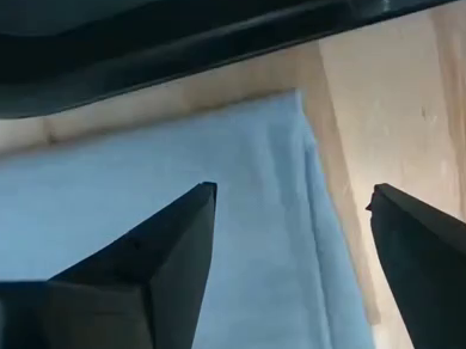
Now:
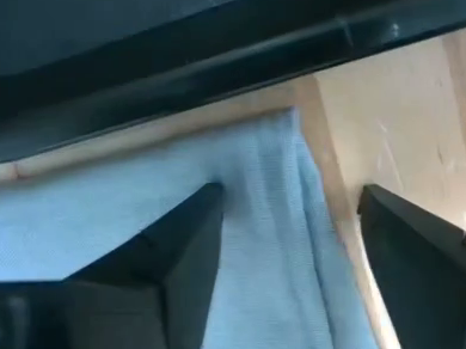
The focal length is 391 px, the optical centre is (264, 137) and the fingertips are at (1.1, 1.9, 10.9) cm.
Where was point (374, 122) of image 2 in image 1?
[368, 85]
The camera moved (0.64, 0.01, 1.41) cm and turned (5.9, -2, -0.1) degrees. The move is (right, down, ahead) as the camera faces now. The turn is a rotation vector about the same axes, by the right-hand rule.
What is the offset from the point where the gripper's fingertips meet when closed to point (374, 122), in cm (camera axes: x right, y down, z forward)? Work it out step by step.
Same point in image 1: (368, 85)
Lens distortion: small
With the camera's turn undone = (368, 85) rotated by (-5.9, 2, 0.1) degrees = (382, 125)
Shift in x = 382 - 374 = 8 px, too small to triangulate
Estimated depth ≈ 9.6 cm
Right of the camera = (x - centre x) × depth / focal length = (374 - 264) × 9.6 / 391 = 2.7 cm
Down from the camera = (y - centre y) × depth / focal length = (122 - 137) × 9.6 / 391 = -0.4 cm
From the fingertips = (right, down, depth) - fingertips = (2.7, -0.4, 9.6) - (1.1, 1.9, 10.9) = (1.6, -2.3, -1.3) cm
Would closing now pinch that exact spot? no
